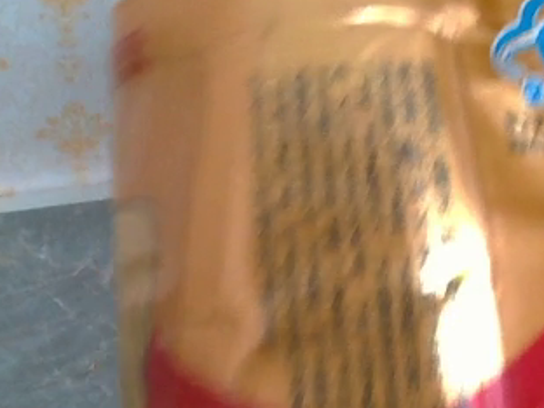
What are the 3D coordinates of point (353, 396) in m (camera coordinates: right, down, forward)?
(0.007, 0.018, 0.061)

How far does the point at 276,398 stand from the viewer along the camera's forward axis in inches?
2.46

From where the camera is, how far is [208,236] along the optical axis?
0.220 ft

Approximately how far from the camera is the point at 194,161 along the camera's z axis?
6.9 cm

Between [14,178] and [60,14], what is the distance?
145mm

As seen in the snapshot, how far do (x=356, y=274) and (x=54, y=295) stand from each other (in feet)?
1.536

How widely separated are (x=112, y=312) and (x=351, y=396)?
0.454 metres

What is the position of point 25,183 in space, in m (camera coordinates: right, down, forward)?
(-0.200, -0.015, 0.600)

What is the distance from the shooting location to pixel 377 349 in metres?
0.062

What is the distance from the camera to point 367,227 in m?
0.065

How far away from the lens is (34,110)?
1.858 feet

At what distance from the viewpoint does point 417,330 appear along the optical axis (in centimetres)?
6.3

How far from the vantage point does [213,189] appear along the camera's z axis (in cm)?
6.8

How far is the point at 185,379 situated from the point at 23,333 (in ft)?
1.442

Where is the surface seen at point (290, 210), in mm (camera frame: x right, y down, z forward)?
(2, 1, 66)

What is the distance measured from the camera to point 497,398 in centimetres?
6.2
